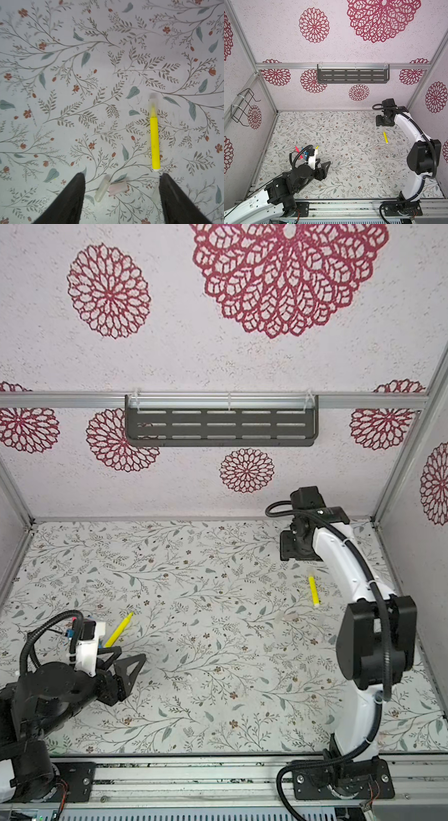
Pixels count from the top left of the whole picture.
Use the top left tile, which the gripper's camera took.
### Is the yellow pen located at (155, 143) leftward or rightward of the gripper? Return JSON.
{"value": "right"}

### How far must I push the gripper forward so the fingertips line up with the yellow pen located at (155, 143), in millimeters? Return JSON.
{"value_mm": 127}

